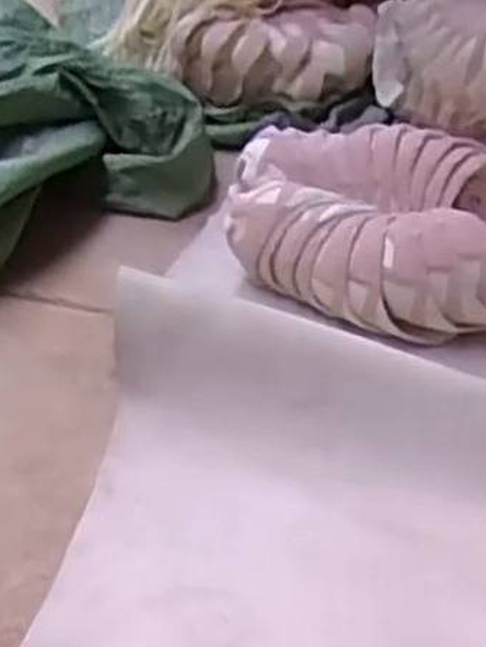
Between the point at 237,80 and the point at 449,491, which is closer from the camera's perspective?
the point at 449,491

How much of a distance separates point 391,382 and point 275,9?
925mm

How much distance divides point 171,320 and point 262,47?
2.429ft

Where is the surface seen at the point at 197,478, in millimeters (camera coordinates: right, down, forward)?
(-45, 153, 999)

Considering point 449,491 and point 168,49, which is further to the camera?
point 168,49

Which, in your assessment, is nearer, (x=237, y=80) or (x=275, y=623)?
(x=275, y=623)

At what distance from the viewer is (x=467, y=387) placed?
1.081m

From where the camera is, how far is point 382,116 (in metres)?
1.658

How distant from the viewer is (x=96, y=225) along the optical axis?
4.737ft

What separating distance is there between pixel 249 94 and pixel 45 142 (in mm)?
419

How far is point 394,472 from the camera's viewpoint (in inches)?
39.93

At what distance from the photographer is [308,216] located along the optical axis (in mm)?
1257

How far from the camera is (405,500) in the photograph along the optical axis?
3.267 feet

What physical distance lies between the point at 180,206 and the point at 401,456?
0.611 meters

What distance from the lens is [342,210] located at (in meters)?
1.267

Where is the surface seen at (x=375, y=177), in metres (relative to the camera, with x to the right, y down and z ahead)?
(0.176, -0.192, 1.360)

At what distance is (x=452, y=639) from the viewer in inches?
35.29

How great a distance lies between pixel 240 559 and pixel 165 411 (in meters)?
0.185

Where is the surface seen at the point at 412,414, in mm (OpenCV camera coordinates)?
(177, 95, 1052)

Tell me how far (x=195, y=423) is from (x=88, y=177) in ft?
1.756

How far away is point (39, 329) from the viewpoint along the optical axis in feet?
3.989

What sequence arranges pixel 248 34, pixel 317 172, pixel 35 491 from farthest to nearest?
pixel 248 34 → pixel 317 172 → pixel 35 491

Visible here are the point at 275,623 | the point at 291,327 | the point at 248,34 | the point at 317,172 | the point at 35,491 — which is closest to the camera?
the point at 275,623
